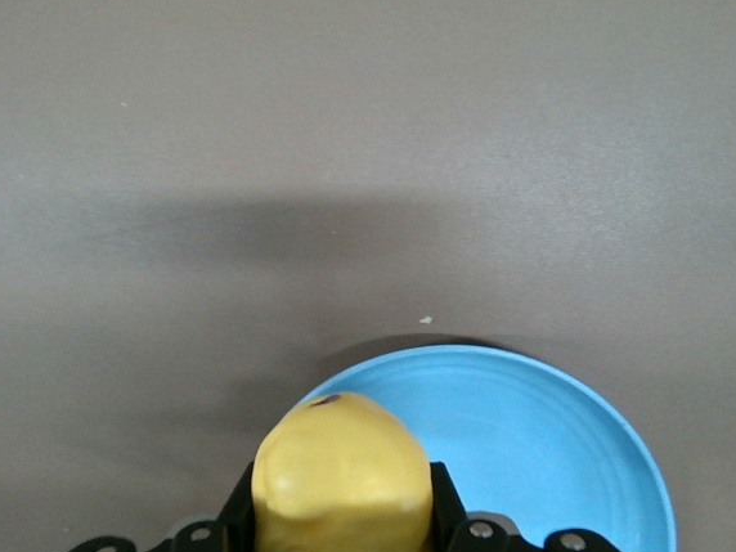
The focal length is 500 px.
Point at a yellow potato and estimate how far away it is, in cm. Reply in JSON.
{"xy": [341, 488], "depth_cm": 12.6}
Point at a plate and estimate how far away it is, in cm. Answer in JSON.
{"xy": [571, 458], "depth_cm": 23.8}
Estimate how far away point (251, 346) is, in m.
0.247
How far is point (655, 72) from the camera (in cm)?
21.1
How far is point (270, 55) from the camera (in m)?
0.224
